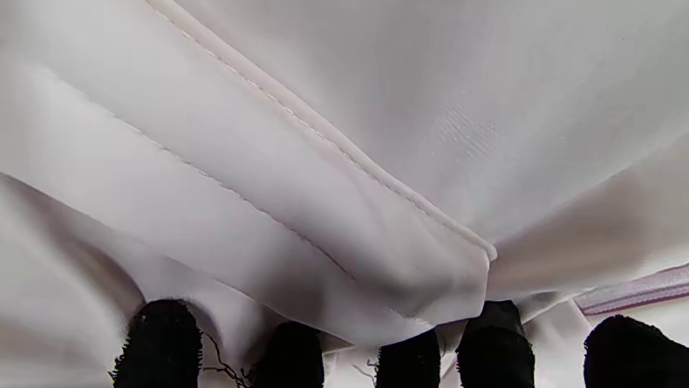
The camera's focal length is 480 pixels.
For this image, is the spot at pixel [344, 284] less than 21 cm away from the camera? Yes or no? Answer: Yes
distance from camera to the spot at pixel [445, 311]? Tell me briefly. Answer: In camera coordinates, the spot at pixel [445, 311] has a depth of 11.4 cm.
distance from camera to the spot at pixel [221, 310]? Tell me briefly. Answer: The z-distance from the camera to the spot at pixel [221, 310] is 11.1 cm.
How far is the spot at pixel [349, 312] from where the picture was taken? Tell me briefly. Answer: The distance between the lens and the spot at pixel [349, 312] is 11.2 cm.
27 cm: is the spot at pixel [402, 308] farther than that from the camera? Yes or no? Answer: No
